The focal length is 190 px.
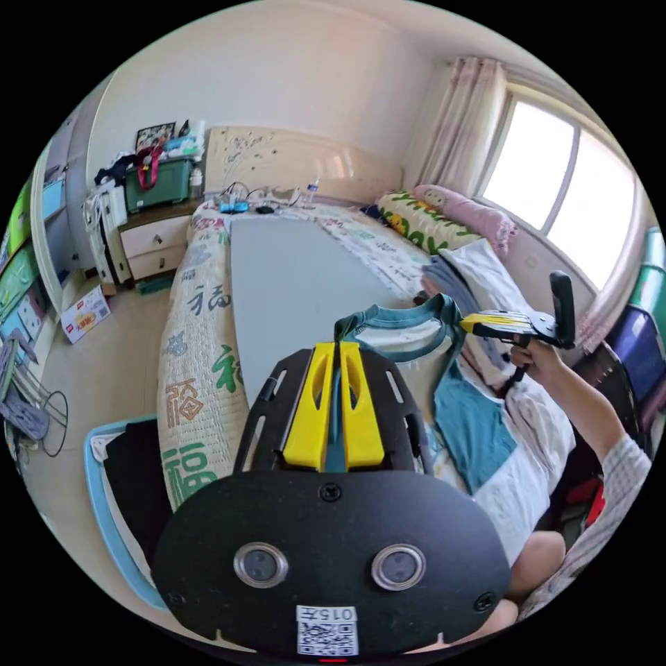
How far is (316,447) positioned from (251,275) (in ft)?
1.565

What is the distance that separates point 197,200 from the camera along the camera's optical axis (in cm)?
86.5

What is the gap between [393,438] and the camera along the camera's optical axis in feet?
0.214

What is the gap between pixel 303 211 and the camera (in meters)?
1.027

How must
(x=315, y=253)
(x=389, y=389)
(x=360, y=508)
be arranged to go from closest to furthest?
(x=360, y=508), (x=389, y=389), (x=315, y=253)

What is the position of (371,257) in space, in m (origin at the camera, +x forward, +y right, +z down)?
(0.718, 0.142, -0.319)

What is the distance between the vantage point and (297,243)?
647mm

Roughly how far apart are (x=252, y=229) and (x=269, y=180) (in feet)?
2.959

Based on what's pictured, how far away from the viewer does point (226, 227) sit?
681mm

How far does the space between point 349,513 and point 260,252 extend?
63.7cm

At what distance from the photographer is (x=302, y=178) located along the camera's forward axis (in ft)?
4.085

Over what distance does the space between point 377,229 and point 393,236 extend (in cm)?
10.6

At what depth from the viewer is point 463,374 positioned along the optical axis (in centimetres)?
38.2

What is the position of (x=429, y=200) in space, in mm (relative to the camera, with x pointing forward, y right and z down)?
(1089, 674, -995)

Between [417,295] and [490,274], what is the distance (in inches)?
9.04

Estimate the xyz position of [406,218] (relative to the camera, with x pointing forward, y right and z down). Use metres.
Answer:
(1.112, 0.477, -0.806)

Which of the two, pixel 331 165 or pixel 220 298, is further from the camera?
pixel 331 165

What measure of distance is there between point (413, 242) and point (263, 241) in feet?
3.080

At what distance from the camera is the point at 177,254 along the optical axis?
85.4cm

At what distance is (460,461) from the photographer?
227 millimetres

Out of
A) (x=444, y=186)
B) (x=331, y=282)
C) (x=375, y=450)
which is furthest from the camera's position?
(x=444, y=186)

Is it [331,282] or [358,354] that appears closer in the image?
[358,354]

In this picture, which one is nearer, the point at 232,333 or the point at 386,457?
the point at 386,457
